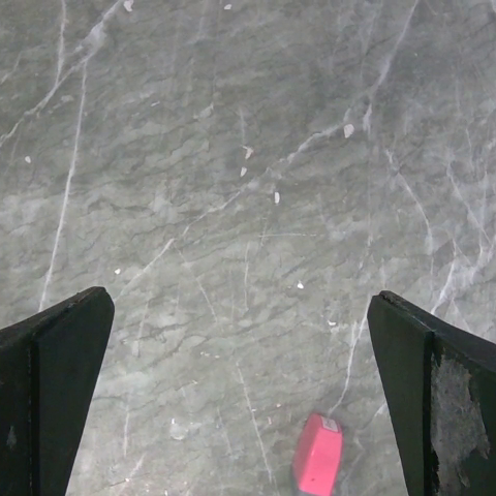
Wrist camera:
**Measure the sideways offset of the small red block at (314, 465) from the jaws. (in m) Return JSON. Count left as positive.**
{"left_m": -0.042}

